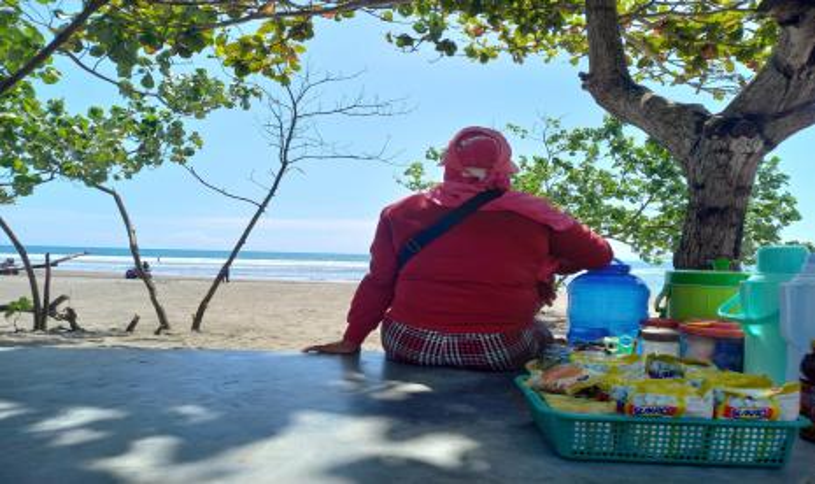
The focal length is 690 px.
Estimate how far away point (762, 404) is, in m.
1.669
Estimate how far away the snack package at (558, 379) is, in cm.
196.7
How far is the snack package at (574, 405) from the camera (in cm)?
177.1
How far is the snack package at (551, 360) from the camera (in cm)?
231.8
